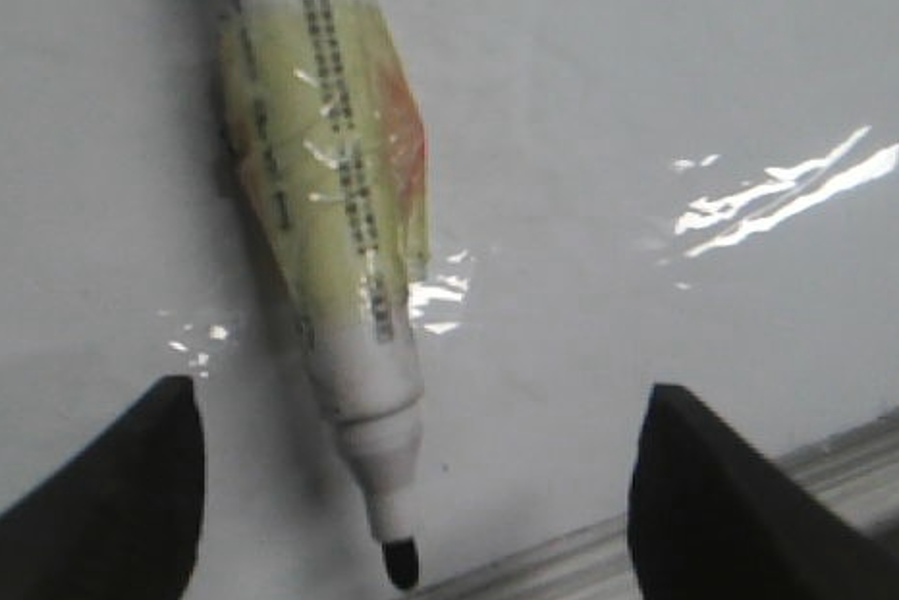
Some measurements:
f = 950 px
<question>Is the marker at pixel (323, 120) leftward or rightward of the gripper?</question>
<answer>left</answer>
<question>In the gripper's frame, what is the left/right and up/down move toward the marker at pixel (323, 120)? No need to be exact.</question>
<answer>left: 1 centimetre, up: 3 centimetres</answer>
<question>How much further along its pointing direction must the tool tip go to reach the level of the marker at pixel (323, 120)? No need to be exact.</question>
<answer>3 centimetres</answer>
